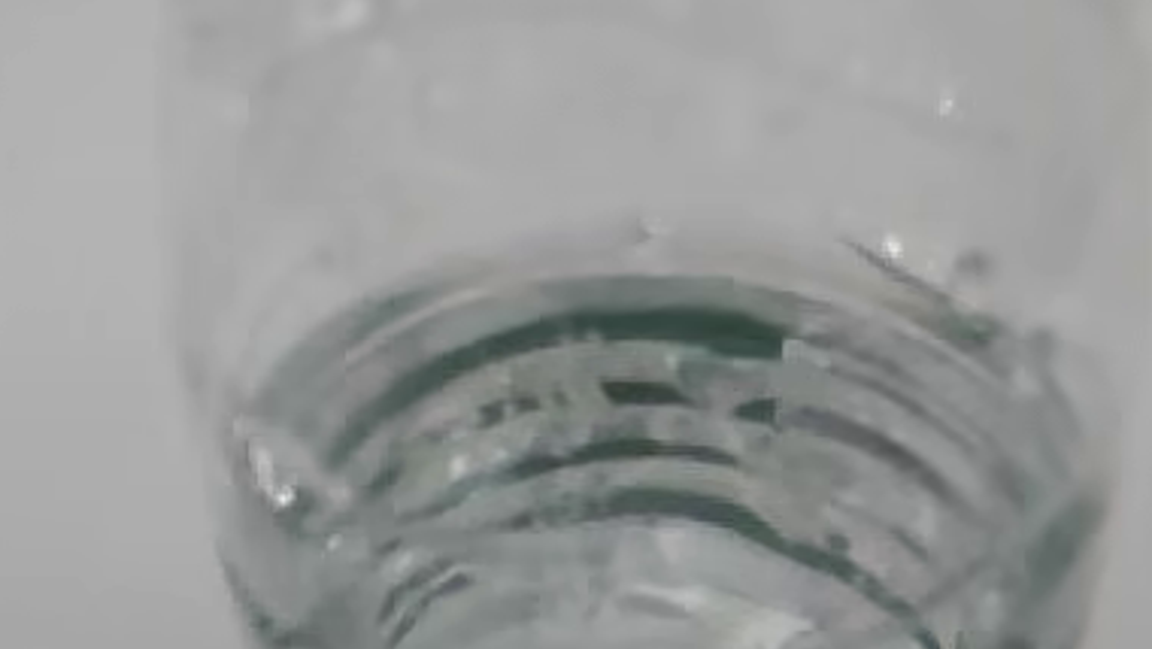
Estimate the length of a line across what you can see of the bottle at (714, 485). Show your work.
Physical size ≈ 13.8 cm
Edge pixels: (213, 485), (1108, 485)
Apparent size = 1108 − 213 = 895 px
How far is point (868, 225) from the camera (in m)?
0.287
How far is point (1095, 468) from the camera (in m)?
0.232
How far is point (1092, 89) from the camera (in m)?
0.325
